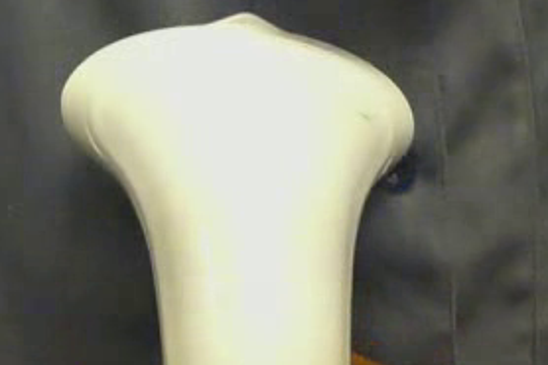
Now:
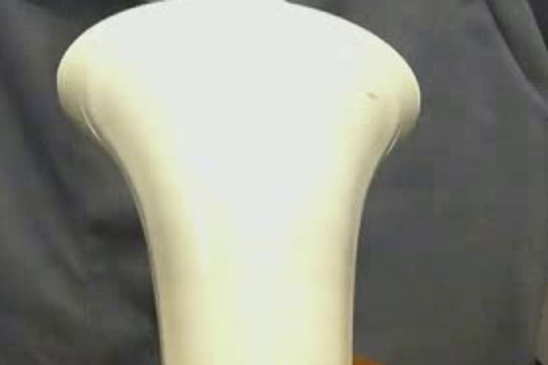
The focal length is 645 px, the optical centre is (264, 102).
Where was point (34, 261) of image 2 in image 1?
hidden
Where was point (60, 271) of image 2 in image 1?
hidden
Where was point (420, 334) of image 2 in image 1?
out of view
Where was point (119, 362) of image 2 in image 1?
out of view
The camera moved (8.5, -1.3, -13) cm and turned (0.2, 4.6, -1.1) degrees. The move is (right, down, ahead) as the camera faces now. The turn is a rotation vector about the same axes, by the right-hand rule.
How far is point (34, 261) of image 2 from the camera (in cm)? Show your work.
In image 1: hidden, so can't triangulate
Depth by eye ≈ 34.1 cm
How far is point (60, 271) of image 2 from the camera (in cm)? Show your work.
In image 1: hidden, so can't triangulate
Depth by eye ≈ 34.2 cm
